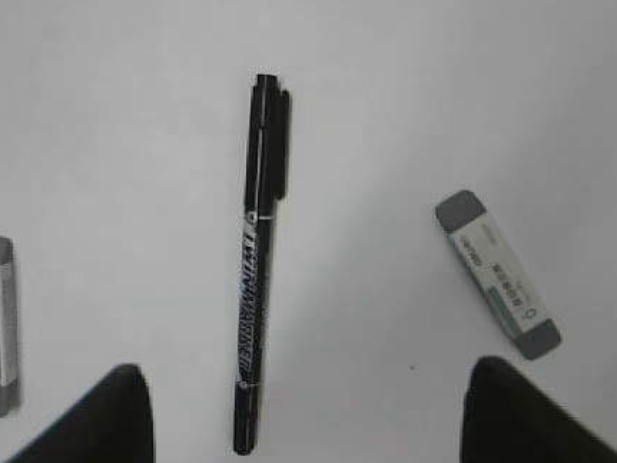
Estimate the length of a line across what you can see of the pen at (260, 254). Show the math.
Physical size ≈ 13.8 cm
Endpoints: (248, 454), (272, 76)
Size in the image = √((272 − 248)² + (454 − 76)²) = 379 px
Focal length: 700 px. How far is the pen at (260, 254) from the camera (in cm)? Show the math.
Depth = focal length × physical size ÷ size in the image = 700 × 13.8 ÷ 379 = 25.5 cm
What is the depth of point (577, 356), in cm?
26.4
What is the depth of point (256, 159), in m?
0.245
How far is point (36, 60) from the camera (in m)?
0.249
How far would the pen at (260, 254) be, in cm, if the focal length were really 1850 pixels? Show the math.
Depth = focal length × physical size ÷ size in the image = 1850 × 13.8 ÷ 379 = 67.4 cm
